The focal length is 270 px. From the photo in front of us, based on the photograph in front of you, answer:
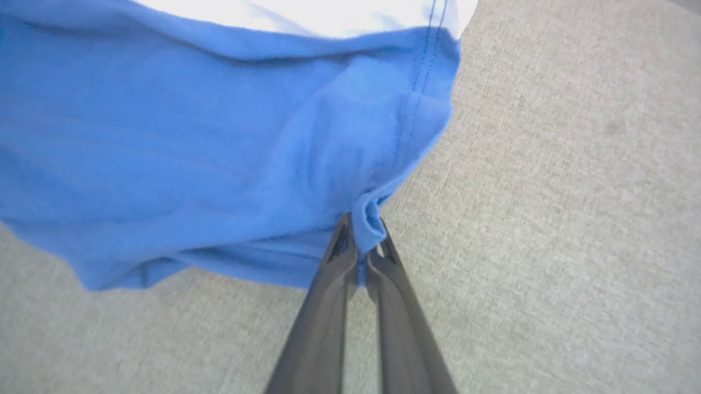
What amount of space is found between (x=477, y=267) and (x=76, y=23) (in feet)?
0.792

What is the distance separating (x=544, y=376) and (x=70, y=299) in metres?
0.231

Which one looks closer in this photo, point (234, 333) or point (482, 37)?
point (234, 333)

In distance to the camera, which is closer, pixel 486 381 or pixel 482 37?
pixel 486 381

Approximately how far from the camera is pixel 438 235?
12.9cm

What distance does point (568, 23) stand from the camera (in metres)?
0.156

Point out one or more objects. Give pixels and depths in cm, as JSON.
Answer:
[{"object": "shorts", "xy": [165, 136], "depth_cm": 13.0}]

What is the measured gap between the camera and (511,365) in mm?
118

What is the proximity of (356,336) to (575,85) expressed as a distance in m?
0.176

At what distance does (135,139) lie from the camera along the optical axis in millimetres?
128

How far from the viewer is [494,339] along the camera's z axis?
0.395 ft

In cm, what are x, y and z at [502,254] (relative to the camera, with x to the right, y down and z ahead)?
(7.2, 2.8, 12.7)

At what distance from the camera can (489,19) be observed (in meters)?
0.155

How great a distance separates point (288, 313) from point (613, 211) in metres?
0.167

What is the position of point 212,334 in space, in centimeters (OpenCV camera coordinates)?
(-6.4, 6.5, 12.5)

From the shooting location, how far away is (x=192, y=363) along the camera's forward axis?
0.124 meters

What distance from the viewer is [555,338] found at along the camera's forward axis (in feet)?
0.393

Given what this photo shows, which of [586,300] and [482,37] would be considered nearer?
[586,300]
